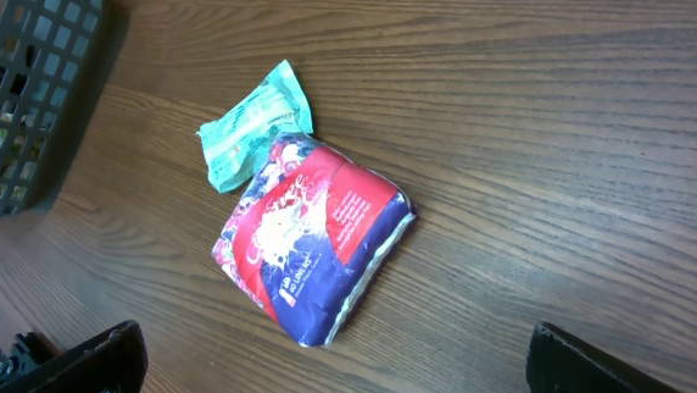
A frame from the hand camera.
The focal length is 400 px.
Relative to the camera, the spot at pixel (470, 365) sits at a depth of 27.7 centimetres.
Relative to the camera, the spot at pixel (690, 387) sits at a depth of 22.6 centimetres.
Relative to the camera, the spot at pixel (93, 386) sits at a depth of 7.4 centimetres.
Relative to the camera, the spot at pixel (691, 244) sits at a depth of 23.6 centimetres.
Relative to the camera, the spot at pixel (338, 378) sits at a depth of 32.1 centimetres.
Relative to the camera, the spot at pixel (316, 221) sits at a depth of 28.5 centimetres.
